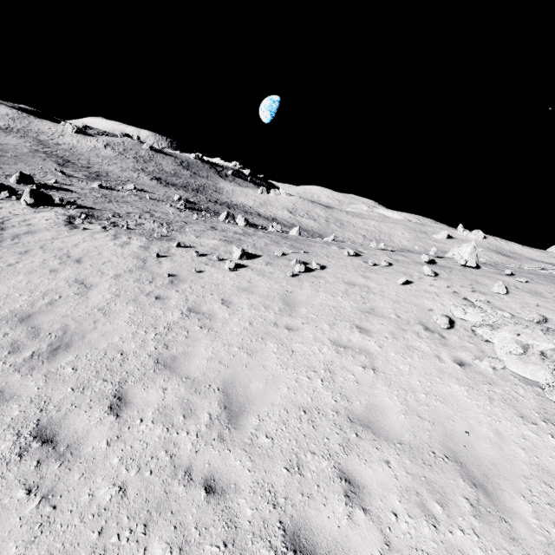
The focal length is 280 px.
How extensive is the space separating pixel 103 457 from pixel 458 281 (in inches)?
499

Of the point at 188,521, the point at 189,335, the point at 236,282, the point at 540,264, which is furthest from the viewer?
the point at 540,264

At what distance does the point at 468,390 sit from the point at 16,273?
13078mm

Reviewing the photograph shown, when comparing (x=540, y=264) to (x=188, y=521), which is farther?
(x=540, y=264)

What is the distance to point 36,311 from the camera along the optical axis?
721 cm

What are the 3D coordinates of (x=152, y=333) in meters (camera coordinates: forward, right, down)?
(6.93, -3.13, 1.40)

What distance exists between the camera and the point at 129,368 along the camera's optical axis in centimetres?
582

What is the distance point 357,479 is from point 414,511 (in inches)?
31.8

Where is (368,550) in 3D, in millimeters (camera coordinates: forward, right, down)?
(3484, 1138, 3424)

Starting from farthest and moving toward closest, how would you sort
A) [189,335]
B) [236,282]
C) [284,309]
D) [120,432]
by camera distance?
[236,282] > [284,309] > [189,335] > [120,432]

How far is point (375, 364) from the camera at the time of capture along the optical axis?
6508 millimetres

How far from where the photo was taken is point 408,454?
4.62 metres

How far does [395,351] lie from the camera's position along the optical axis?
6953 millimetres

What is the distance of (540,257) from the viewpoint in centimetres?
7306

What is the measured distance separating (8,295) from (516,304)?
15936 mm

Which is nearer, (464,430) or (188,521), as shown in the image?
(188,521)

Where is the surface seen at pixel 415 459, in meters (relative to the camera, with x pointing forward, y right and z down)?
(4.56, 2.27, 2.99)

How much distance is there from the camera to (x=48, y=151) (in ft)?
199

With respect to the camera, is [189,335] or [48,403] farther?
[189,335]

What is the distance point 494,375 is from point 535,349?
5.10 ft

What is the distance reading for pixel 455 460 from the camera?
4.56m

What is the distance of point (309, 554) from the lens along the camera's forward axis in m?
3.39

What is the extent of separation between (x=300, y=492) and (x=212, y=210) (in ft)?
157
